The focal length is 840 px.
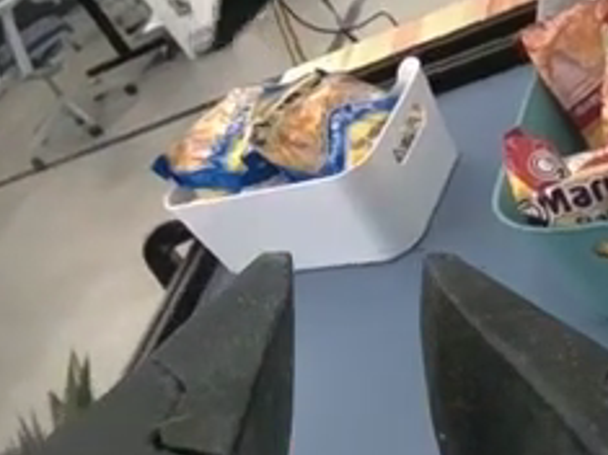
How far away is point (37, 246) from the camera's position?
11.124 feet

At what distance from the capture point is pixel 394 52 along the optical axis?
31.80 inches

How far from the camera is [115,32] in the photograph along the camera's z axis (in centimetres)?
463.2

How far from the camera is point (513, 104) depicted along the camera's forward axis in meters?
0.65

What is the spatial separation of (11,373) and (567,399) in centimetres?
279.0

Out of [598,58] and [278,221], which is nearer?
[598,58]

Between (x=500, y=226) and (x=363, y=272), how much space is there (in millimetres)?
99

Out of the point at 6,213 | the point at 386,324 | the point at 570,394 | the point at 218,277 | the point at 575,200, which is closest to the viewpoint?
the point at 570,394

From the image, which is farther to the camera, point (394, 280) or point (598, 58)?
point (394, 280)

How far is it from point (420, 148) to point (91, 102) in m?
4.24

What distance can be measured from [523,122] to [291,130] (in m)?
0.17

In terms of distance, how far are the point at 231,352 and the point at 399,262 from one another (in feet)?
1.65

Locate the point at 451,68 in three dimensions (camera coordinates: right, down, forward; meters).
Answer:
(0.126, -0.137, 0.715)

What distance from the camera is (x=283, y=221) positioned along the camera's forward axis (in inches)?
23.70

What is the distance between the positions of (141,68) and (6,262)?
161.8 centimetres

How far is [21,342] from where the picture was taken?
9.165 ft

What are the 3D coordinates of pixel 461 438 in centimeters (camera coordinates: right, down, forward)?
(1.7, 2.2, 9.2)

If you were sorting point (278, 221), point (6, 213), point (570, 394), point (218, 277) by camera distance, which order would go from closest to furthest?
point (570, 394), point (278, 221), point (218, 277), point (6, 213)

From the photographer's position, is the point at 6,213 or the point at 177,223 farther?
the point at 6,213

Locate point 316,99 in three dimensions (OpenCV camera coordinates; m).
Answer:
(0.009, -0.093, 0.599)

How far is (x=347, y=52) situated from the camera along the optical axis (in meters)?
0.89

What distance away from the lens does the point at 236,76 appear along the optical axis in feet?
12.02

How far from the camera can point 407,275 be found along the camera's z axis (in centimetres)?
55.7
